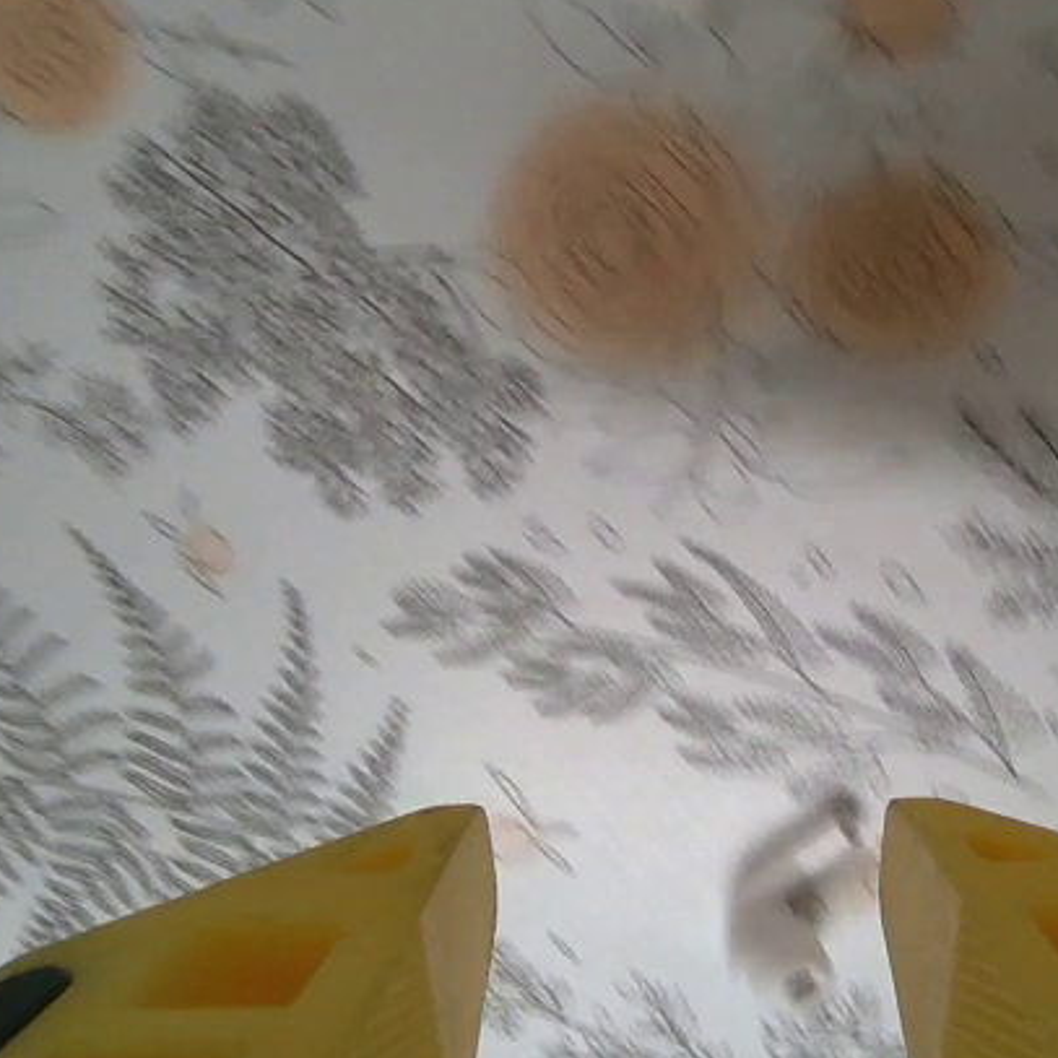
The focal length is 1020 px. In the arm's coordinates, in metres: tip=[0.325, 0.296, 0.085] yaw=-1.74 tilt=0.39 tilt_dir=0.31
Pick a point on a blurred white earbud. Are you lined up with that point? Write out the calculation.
Blurred white earbud: pixel (794, 905)
Going straight down, the gripper lands at: (764, 639)
Gap right in the picture ≈ 0.005 m
Gap up in the picture ≈ -0.046 m
Picture right, in the arm's axes = (cos(yaw), sin(yaw)) = (cos(-1.74), sin(-1.74)) = (-0.168, -0.986)
Picture up, in the arm's axes = (-sin(yaw), cos(yaw)) = (0.986, -0.168)
Move = gap right · picture right + gap up · picture up = 0.005 · (-0.168, -0.986) + (-0.046) · (0.986, -0.168) = (-0.046, 0.003) m
New position = tip + move = (0.325, 0.296) + (-0.046, 0.003) = (0.279, 0.299) m
Length of the move = √((-0.046)² + 0.003²) = 0.046 m
Lined up (within 0.02 m)? 0.046 ≥ 0.02, so no
